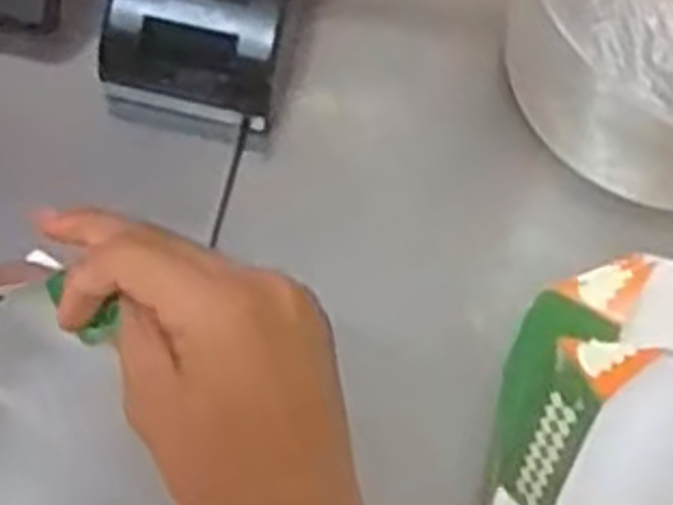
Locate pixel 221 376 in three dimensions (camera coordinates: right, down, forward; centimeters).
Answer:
(-3.9, 4.2, 41.9)

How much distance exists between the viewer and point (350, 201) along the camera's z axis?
3.093ft

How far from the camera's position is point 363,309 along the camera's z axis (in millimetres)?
903

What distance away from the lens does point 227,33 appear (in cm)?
74.8

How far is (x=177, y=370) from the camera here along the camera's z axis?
42.0cm

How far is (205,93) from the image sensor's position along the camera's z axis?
766mm

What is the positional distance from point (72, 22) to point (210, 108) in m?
0.12

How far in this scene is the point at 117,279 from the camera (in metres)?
0.43

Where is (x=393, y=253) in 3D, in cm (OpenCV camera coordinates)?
(4.1, 0.1, 90.5)

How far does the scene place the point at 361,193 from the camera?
36.94 inches

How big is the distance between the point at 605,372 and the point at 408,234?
0.37m

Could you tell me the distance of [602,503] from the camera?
627mm

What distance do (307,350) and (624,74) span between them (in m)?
0.29

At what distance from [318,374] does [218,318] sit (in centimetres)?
3.8

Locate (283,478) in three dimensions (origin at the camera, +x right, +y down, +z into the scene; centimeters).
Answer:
(-1.8, 7.6, 42.2)

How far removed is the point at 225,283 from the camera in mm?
418

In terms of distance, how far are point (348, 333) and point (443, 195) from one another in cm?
12.1
